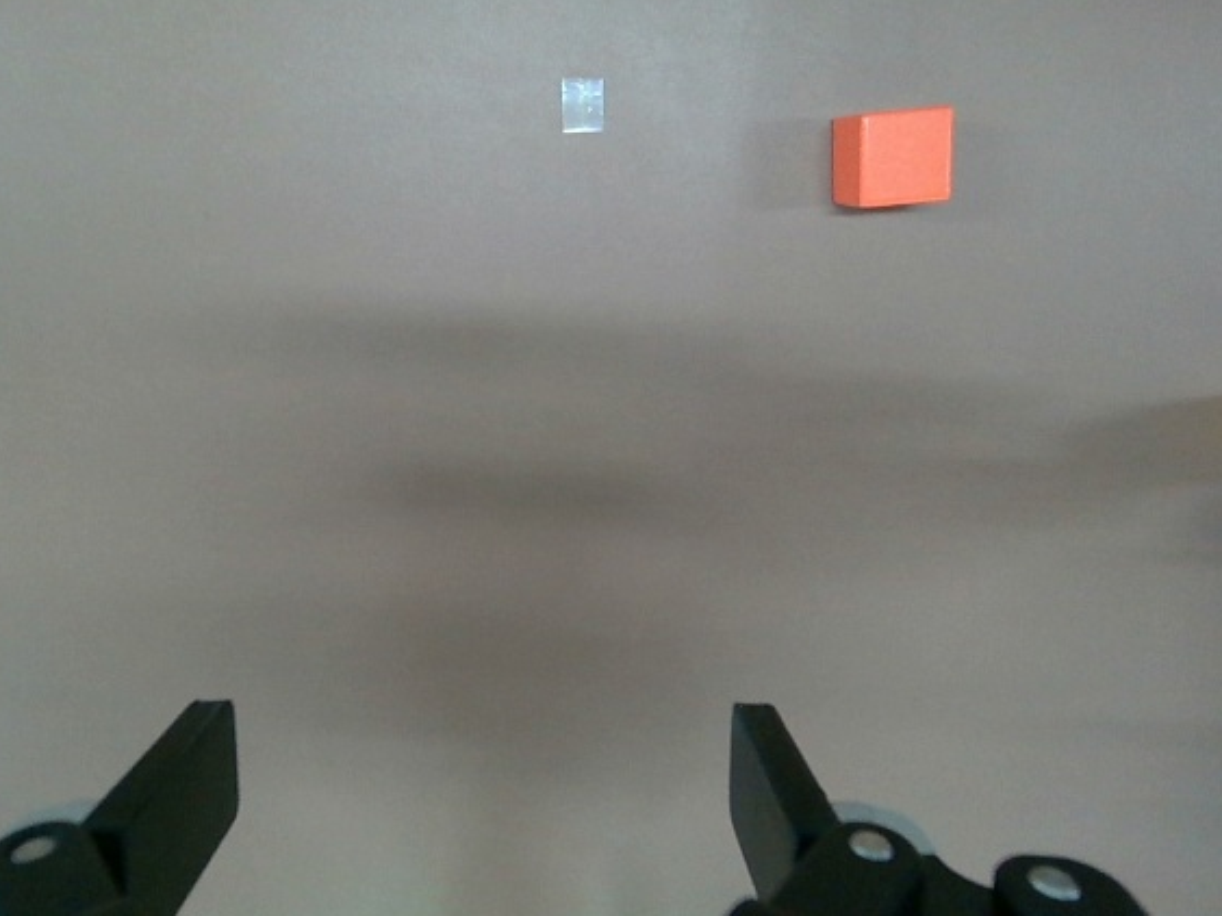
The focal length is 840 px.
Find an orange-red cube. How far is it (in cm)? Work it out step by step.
Pixel: (890, 157)
Edges: (835, 159), (952, 155)
Size in pixels = √((952 - 835)² + (159 - 155)²) = 117 px
Actual size ≈ 6.1 cm
Depth = focal length × actual size / size in pixels = 840 × 6.1 / 117 = 43.8 cm
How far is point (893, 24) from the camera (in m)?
0.480
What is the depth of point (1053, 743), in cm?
59.9
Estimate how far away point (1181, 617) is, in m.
0.573
